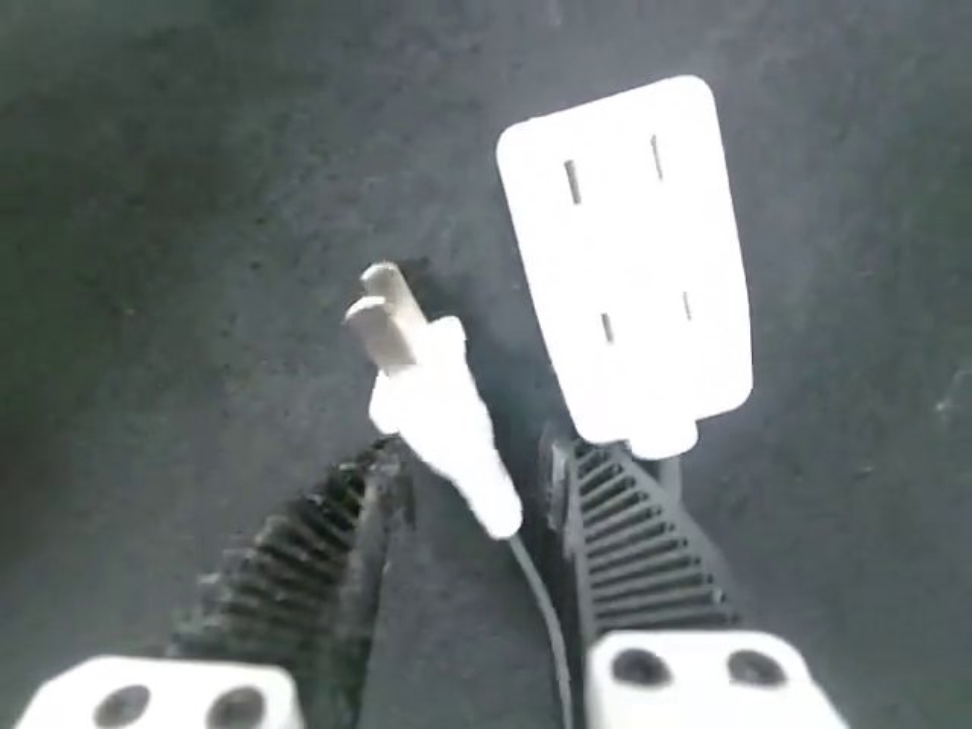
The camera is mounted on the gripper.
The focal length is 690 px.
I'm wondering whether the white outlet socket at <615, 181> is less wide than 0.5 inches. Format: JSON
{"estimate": false}
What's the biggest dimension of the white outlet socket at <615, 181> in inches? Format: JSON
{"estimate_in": 2.3}
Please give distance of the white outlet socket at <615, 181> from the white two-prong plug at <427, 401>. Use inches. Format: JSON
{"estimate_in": 1.8}
